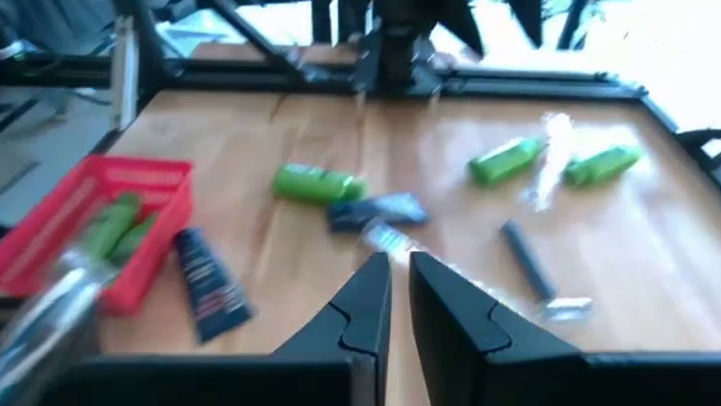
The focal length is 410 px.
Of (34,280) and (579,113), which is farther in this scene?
(579,113)

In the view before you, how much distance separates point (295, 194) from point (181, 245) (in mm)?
124

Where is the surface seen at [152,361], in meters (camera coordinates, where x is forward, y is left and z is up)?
(0.036, 0.018, -0.014)

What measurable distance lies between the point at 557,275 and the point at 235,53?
0.608 meters

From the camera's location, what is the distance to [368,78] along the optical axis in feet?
1.987

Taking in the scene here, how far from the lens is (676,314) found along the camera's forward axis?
0.344 m

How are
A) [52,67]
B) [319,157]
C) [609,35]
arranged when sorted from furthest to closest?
[609,35], [52,67], [319,157]

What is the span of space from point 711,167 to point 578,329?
1.031ft

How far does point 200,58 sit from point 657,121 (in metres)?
0.700

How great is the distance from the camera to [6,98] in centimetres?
221.7

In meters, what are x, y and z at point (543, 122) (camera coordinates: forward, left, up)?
(0.565, -0.258, 0.113)

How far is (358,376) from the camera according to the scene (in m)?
0.036

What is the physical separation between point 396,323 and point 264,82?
1.414 ft

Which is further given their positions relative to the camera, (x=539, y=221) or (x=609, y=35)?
(x=609, y=35)

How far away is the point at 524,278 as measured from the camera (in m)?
0.372

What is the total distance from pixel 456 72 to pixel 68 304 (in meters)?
0.573

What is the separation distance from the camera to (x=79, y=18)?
98.10 inches

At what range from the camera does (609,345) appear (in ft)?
1.064

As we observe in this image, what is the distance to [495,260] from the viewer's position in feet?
1.267

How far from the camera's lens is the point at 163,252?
37.2 centimetres

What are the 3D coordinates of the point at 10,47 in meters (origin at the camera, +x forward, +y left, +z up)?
(0.614, 0.532, 0.237)

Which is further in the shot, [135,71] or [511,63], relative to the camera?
[511,63]

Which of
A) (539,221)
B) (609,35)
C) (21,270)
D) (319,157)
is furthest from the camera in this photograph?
(609,35)
